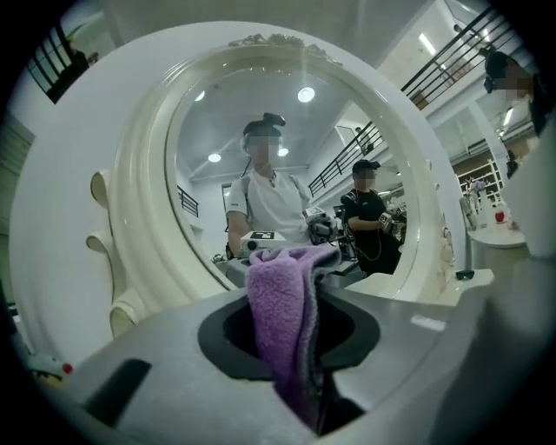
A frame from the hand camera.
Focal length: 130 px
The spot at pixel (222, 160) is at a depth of 198.9 in.
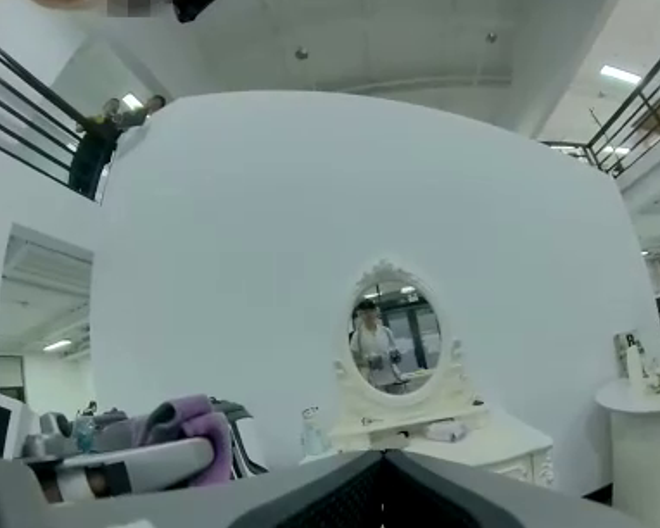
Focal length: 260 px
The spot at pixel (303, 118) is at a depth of 70.6 in.
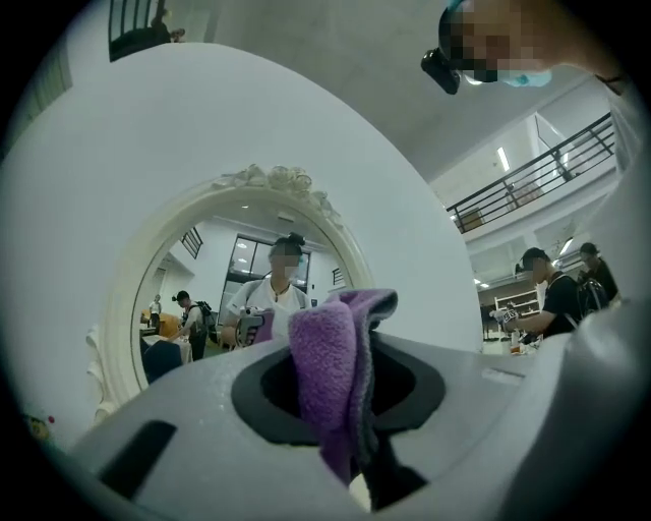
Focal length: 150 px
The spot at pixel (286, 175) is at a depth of 12.3 in.
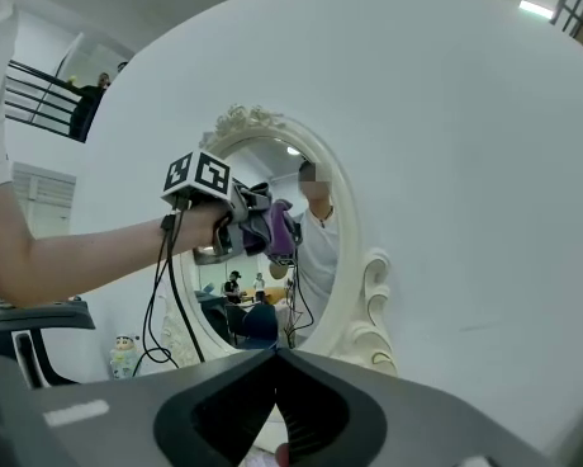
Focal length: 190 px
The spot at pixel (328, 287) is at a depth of 15.0 in.
